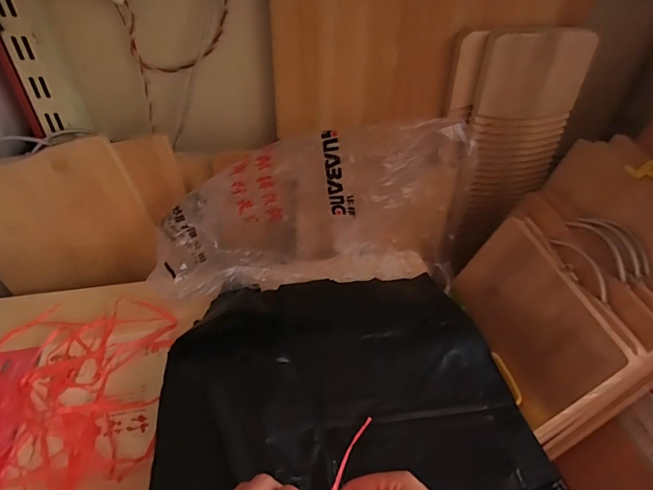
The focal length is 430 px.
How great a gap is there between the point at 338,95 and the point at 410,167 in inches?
7.30

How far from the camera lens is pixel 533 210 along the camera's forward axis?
628mm

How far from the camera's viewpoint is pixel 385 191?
588mm

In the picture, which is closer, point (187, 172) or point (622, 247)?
point (622, 247)

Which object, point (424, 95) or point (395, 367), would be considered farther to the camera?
point (424, 95)

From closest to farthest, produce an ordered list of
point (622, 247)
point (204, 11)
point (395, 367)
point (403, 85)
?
1. point (395, 367)
2. point (622, 247)
3. point (204, 11)
4. point (403, 85)

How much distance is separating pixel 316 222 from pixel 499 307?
0.987ft

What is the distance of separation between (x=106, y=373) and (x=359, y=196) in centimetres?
39.2

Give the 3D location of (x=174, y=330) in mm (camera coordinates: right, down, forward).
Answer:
(-211, 118, 596)

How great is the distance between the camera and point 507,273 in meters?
0.617

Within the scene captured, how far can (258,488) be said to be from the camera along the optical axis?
315 millimetres

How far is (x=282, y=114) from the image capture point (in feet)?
2.240

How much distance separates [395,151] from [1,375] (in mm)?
566

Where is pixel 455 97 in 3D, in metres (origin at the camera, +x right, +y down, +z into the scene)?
(0.198, -0.226, 0.656)

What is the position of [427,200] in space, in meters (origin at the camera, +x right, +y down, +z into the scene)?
(0.143, -0.062, 0.608)

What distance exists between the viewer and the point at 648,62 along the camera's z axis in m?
0.693

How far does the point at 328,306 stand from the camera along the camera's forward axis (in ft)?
1.730

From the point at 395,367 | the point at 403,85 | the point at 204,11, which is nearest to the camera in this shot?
the point at 395,367

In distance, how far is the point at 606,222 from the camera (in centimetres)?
56.4

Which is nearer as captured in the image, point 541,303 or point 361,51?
point 541,303

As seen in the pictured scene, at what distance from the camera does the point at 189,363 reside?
46.8 centimetres

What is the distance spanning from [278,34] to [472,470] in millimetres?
586

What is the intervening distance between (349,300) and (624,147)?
0.446 m
